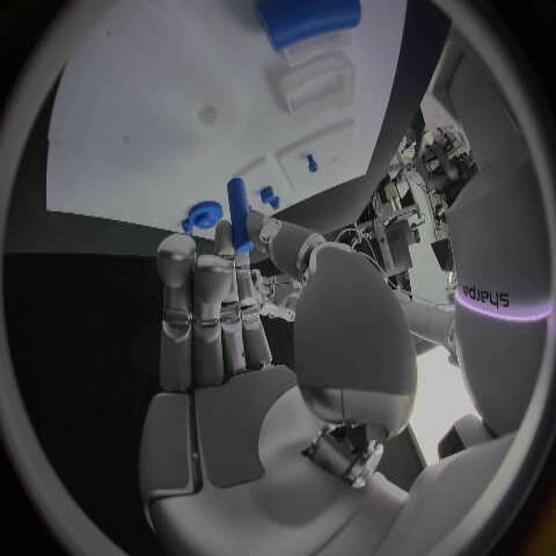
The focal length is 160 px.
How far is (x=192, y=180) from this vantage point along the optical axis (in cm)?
17.5

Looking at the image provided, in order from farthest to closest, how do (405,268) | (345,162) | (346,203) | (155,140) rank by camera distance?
(405,268) > (346,203) > (345,162) > (155,140)

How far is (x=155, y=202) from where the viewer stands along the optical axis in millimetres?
175

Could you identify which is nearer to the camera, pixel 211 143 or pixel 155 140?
pixel 155 140

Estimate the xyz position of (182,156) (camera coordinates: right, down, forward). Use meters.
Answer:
(-0.101, -0.106, 0.136)

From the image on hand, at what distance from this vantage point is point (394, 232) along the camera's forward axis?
42.97 inches

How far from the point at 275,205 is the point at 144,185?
210 mm

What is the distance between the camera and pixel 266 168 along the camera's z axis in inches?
8.06

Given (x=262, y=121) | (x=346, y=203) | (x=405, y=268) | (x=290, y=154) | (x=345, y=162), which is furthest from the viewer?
(x=405, y=268)

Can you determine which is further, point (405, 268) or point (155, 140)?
point (405, 268)

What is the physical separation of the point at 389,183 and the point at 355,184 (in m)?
1.21

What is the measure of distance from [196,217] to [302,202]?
23.7cm

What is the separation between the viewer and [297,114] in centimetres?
13.1

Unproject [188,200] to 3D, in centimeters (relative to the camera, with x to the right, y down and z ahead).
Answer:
(-13.1, -9.3, 20.8)

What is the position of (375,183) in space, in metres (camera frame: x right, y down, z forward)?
(0.272, -0.198, 0.335)

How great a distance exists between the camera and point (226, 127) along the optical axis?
4.99 inches

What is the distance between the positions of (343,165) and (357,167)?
43 mm

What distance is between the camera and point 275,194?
27.4 centimetres

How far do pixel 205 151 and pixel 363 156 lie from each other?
256mm

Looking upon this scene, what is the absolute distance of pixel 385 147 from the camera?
0.669 feet

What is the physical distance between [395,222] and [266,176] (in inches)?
56.71

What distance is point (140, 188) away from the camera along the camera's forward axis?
0.14m

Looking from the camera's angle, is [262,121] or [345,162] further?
[345,162]
